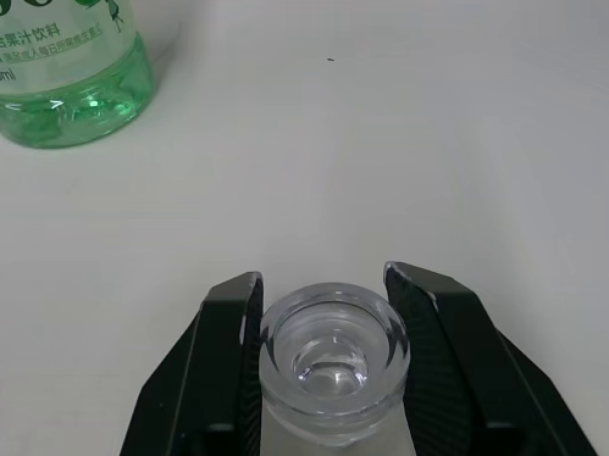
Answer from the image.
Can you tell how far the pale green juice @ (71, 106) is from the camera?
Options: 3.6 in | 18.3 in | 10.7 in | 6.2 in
6.2 in
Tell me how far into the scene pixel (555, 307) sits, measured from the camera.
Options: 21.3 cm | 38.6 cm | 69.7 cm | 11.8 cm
11.8 cm
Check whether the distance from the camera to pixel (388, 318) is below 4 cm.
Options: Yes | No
No
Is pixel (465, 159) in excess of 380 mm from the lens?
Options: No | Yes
No
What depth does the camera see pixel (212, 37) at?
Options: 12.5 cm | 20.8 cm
20.8 cm
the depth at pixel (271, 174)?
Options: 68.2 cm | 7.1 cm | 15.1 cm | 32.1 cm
15.1 cm
